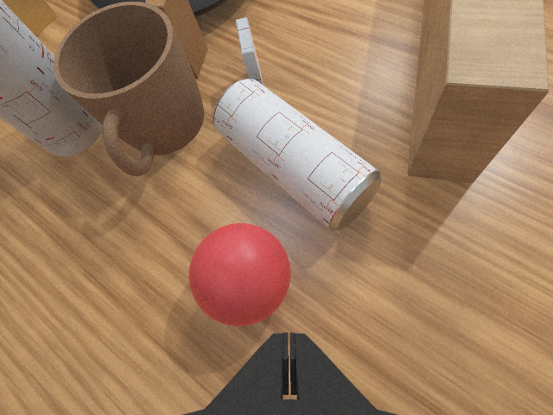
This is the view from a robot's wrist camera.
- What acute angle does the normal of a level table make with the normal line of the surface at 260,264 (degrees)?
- ~36°
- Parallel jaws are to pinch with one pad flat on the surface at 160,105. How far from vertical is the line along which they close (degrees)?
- ~88°
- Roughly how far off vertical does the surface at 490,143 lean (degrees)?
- ~0°
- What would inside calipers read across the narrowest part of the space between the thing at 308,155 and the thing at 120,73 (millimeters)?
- ~23mm
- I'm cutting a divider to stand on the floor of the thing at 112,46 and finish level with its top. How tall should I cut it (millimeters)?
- ~85mm
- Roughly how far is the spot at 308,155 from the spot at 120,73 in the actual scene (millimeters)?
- ~199mm
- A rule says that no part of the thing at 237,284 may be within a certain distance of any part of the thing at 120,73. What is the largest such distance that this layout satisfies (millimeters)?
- ~81mm
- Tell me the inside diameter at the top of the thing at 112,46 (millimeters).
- ~83mm
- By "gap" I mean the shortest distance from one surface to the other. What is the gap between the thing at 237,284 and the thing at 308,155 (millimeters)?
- ~32mm
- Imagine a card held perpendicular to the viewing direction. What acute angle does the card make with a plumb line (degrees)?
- ~66°
